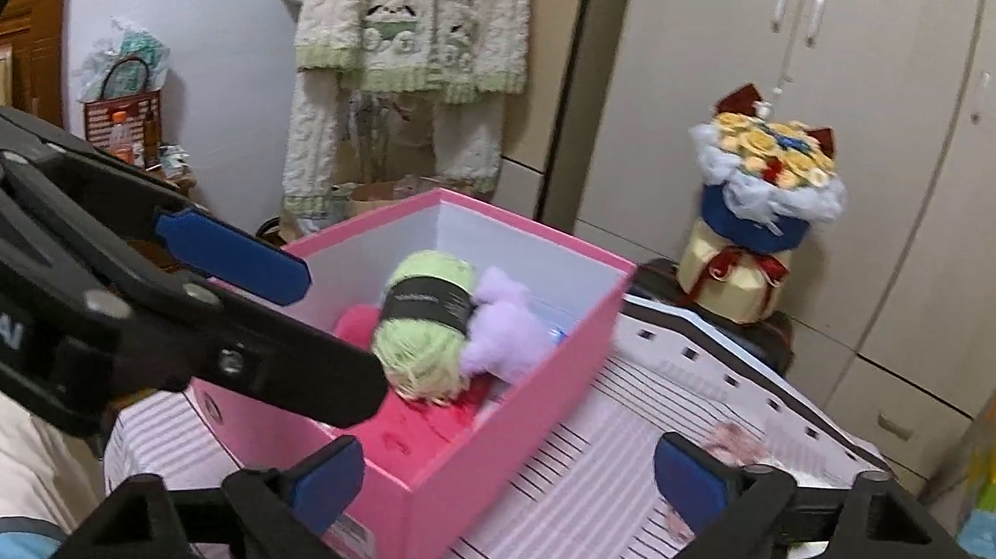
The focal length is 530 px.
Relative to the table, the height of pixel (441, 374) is 5.2 centimetres.
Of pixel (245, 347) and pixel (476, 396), pixel (476, 396) is lower.
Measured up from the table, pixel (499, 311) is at 8.8 centimetres.
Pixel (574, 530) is 0.0 centimetres above the table.
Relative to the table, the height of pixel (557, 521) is 0.0 centimetres.
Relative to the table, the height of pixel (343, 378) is 21.5 centimetres.
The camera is 29.3 centimetres above the table.
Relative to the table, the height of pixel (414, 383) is 4.4 centimetres.
